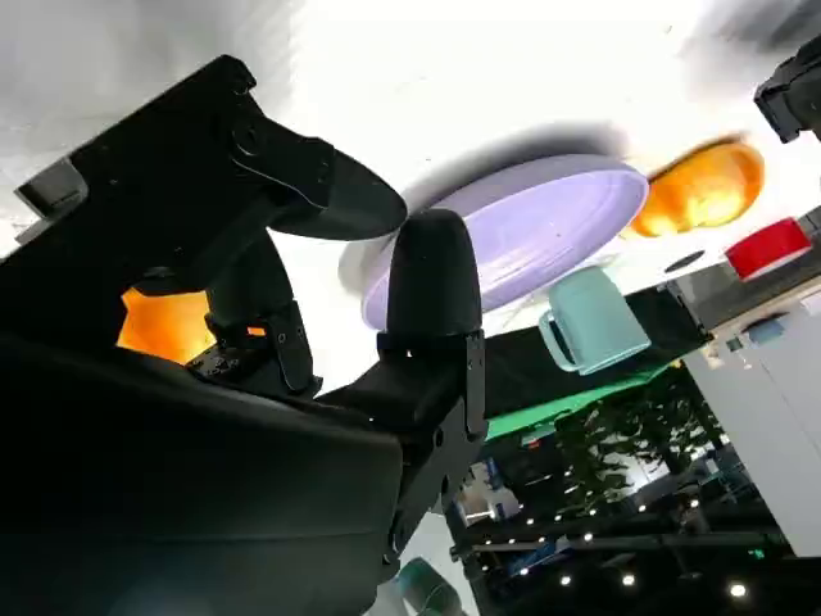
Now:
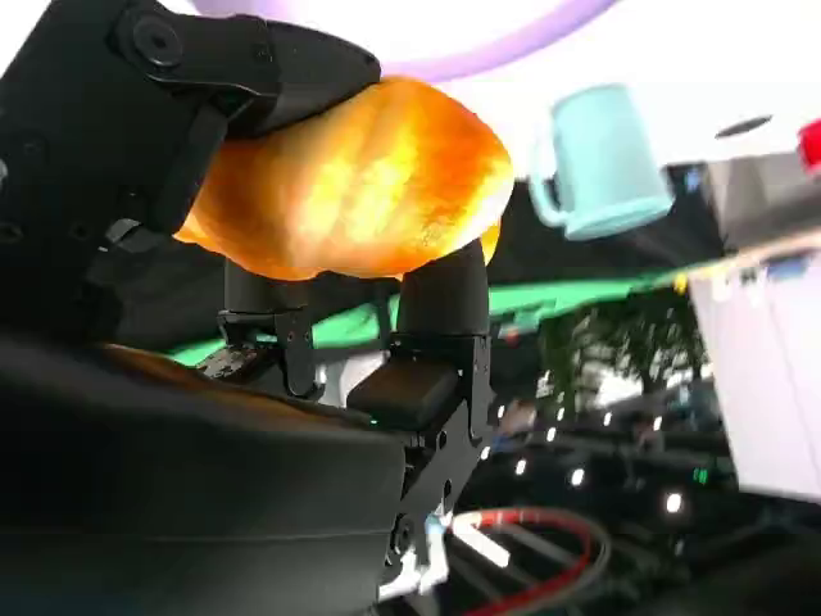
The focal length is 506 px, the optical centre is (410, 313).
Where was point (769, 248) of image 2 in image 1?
[745, 318]
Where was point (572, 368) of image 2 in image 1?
[593, 461]
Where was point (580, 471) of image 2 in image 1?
[630, 575]
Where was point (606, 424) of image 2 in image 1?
[641, 510]
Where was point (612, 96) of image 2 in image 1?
[590, 277]
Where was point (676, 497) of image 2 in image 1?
[740, 587]
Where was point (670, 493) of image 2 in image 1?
[732, 583]
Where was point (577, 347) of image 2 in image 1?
[594, 441]
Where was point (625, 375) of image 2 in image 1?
[648, 460]
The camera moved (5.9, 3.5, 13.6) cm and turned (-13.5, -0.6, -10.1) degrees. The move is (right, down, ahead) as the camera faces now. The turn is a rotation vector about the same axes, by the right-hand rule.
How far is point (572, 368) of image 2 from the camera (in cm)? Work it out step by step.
In image 1: (593, 461)
Lens distortion: small
Without the rotation = (593, 461) rotated by (13.5, 0.6, 10.1) degrees = (573, 367)
Shift in x = 573 - 572 = 1 px, too small to triangulate
Depth by eye ≈ 403.2 cm
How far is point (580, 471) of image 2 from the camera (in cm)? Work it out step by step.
In image 1: (630, 575)
Lens distortion: small
Without the rotation = (630, 575) rotated by (13.5, 0.6, 10.1) degrees = (580, 470)
Shift in y = 470 - 471 = -1 px, too small to triangulate
Depth by eye ≈ 423.1 cm
